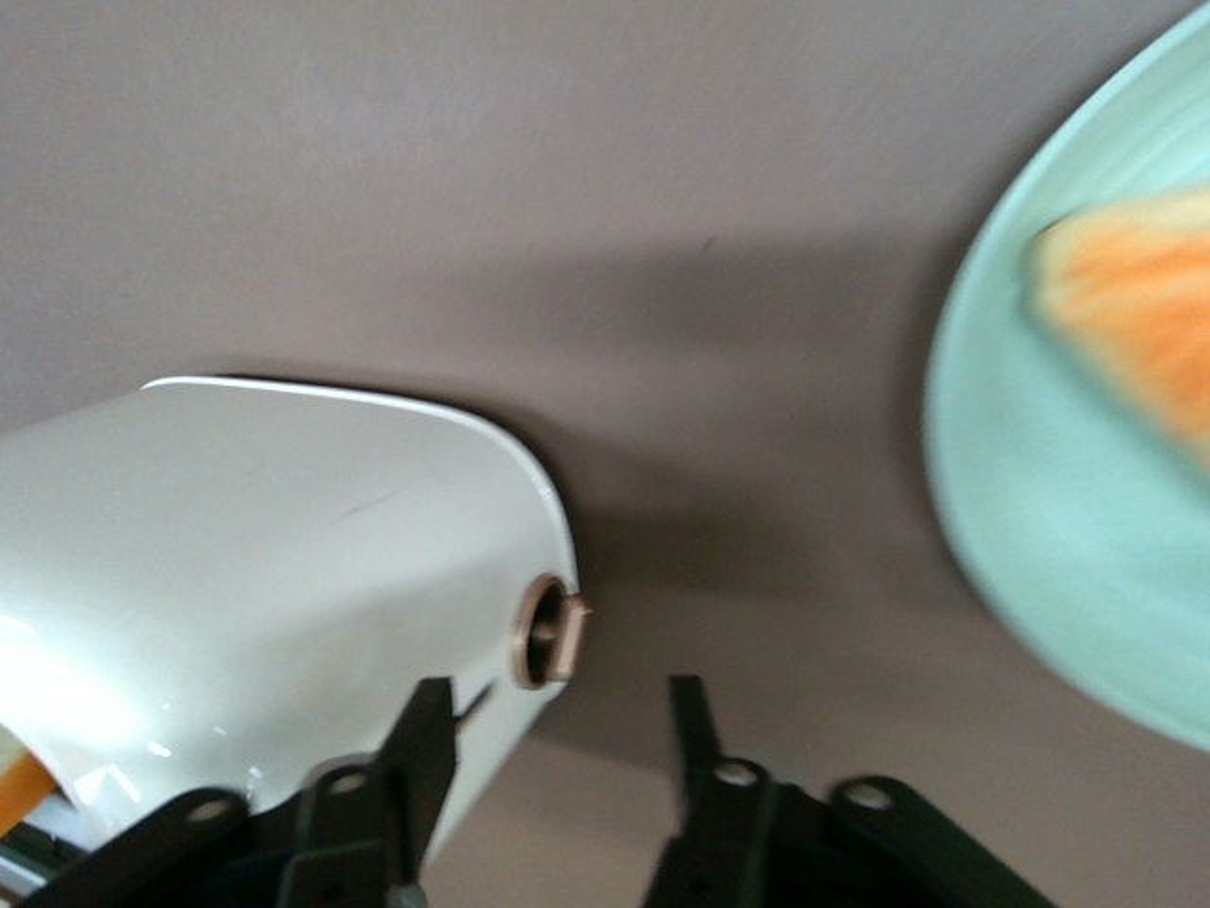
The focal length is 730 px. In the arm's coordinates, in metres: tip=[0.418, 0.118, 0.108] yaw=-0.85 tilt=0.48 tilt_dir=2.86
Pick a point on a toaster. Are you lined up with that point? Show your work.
Toaster: at (267, 570)
Where the gripper would land: (716, 497)
Offset right in the picture ~ -0.075 m
Offset up in the picture ~ 0.021 m (measured parallel to the ground, though from here the point appears below the landing spot)
Picture right, in the arm's axes = (cos(yaw), sin(yaw)) = (cos(-0.85), sin(-0.85)) = (0.660, -0.751)
Picture up, in the arm's axes = (-sin(yaw), cos(yaw)) = (0.751, 0.660)
Move = offset right * picture right + offset up * picture up = -0.075 * (0.660, -0.751) + 0.021 * (0.751, 0.660) = (-0.034, 0.070) m
New position = tip + move = (0.418, 0.118) + (-0.034, 0.070) = (0.384, 0.188) m
Distance to move = sqrt((-0.034)**2 + 0.070**2) = 0.078 m
Lined up (within 0.02 m)? 0.078 >= 0.02, so no
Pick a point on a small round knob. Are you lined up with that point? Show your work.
Small round knob: at (553, 634)
Where the gripper would land: (716, 497)
Offset right in the picture ~ -0.037 m
Offset up in the picture ~ -0.031 m
Picture right, in the arm's axes = (cos(yaw), sin(yaw)) = (cos(-0.85), sin(-0.85)) = (0.660, -0.751)
Picture up, in the arm's axes = (-sin(yaw), cos(yaw)) = (0.751, 0.660)
Move = offset right * picture right + offset up * picture up = -0.037 * (0.660, -0.751) + (-0.031) * (0.751, 0.660) = (-0.048, 0.007) m
New position = tip + move = (0.418, 0.118) + (-0.048, 0.007) = (0.370, 0.125) m
Distance to move = sqrt((-0.048)**2 + 0.007**2) = 0.049 m
Lined up (within 0.02 m)? 0.049 >= 0.02, so no
